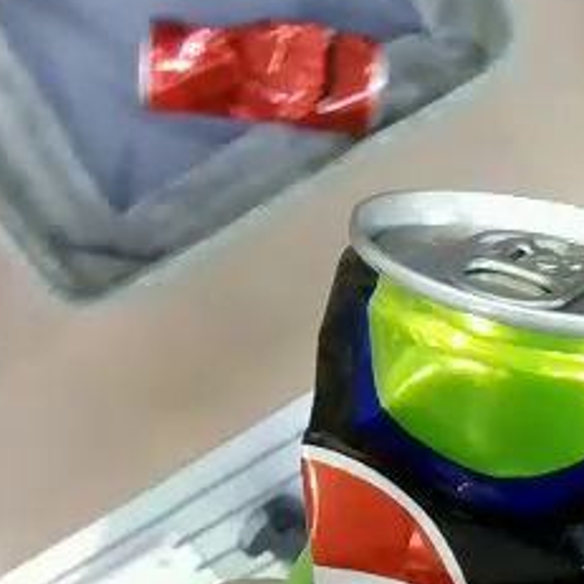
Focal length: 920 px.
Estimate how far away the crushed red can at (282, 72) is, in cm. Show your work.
True size ~ 12.7 cm
Edges: (144, 55), (382, 86)
Size in pixels = sqrt((382 - 144)**2 + (86 - 55)**2) = 240 px
Depth = focal length * true size / size in pixels = 920 * 12.7 / 240 = 48.7 cm
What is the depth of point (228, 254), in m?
0.549
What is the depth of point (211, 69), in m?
0.460
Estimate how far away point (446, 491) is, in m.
0.115
